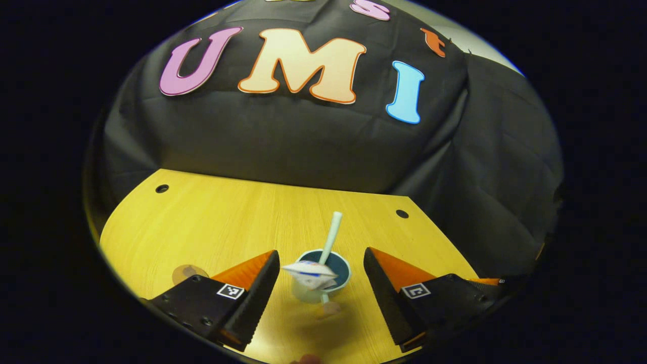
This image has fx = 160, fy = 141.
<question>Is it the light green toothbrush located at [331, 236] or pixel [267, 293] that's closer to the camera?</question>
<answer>Pixel [267, 293] is in front.</answer>
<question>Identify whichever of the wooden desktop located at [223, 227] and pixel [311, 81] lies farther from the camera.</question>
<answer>I think pixel [311, 81].</answer>
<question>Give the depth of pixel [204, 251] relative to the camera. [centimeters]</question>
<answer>Maybe 23.6 cm.</answer>
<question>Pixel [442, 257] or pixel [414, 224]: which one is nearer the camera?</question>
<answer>Pixel [442, 257] is nearer the lens.</answer>
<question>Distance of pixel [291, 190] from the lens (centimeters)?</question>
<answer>Estimated at 53.5 cm.</answer>
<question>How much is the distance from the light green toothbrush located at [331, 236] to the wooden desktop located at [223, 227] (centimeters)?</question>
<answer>Looks like 26.3 cm.</answer>
